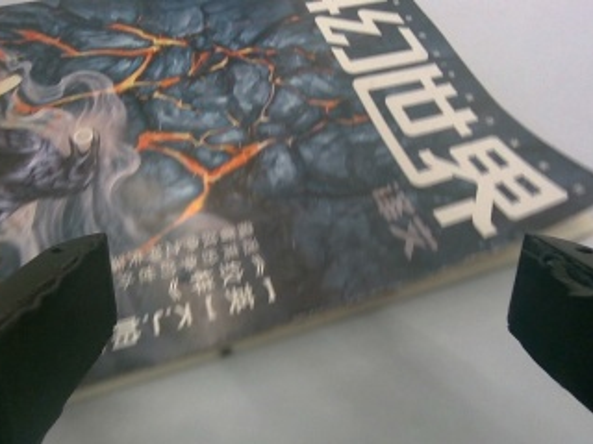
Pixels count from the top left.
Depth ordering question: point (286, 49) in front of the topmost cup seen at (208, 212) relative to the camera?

not found

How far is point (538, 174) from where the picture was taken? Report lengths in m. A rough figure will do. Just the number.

0.14

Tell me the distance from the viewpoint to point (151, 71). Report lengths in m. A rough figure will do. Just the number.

0.16

